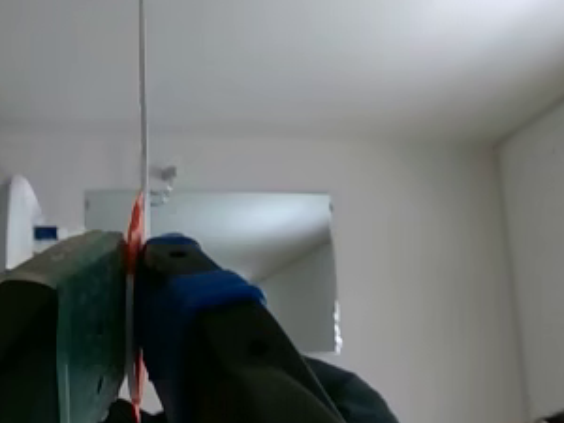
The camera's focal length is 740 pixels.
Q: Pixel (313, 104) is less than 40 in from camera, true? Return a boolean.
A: false
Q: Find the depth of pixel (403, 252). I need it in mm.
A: 2758 mm
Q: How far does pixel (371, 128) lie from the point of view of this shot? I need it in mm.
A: 2696 mm
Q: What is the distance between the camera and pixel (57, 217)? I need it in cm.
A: 254.4 cm
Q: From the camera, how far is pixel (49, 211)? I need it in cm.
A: 254.2 cm
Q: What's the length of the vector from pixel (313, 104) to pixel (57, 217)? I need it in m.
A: 0.970 m
